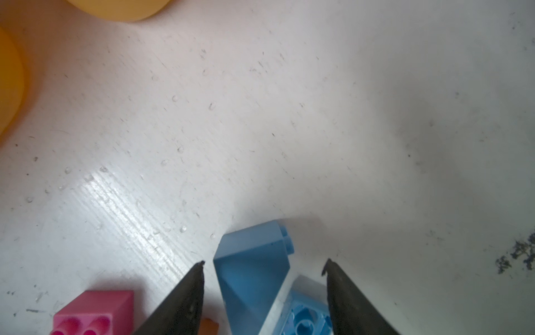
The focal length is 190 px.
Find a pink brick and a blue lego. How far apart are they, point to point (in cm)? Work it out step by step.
Pink brick: pixel (99, 313), depth ≈ 10.7 cm
Blue lego: pixel (251, 264), depth ≈ 9.9 cm
Gap across the image ≈ 9.3 cm
Depth gap = 10.7 - 9.9 = 0.8 cm
Distance = sqrt(gap across the image^2 + depth gap^2) = sqrt(9.3^2 + 0.8^2) = 9.3 cm
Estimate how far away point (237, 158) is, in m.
0.127
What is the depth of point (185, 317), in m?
0.074
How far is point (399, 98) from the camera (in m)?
0.135
